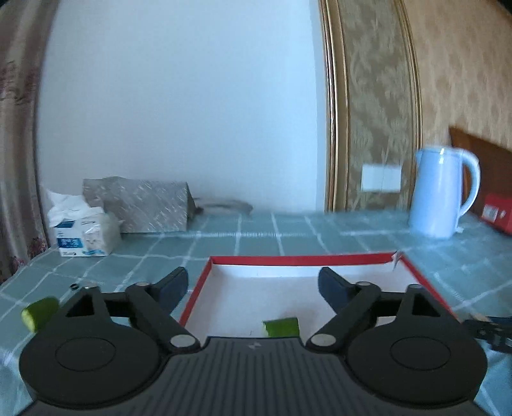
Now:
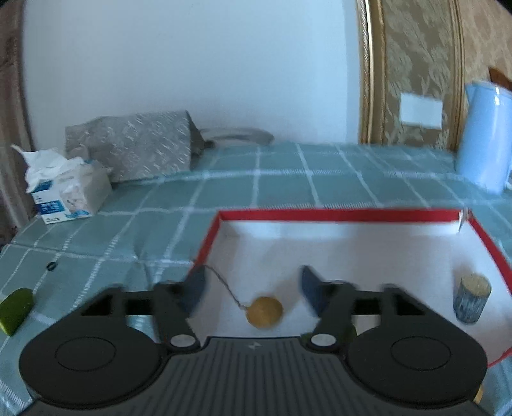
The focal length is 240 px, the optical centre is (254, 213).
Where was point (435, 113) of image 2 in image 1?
[394, 178]
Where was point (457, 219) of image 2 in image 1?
[391, 260]
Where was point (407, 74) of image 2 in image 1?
[369, 147]
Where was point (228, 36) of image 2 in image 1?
[220, 117]
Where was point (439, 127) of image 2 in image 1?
[397, 190]
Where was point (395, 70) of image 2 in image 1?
[357, 146]
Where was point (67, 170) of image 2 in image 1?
[89, 215]
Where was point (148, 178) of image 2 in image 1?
[152, 232]
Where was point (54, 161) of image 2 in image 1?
[78, 206]
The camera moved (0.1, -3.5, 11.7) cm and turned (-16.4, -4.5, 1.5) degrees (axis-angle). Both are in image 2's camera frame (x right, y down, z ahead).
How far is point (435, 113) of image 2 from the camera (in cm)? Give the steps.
In image 1: (394, 178)
Lens distortion: too large to triangulate
Depth by eye ≈ 54.0 cm
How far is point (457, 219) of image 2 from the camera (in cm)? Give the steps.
In image 1: (391, 260)
Lens distortion: too large to triangulate
Depth by eye ≈ 22.7 cm
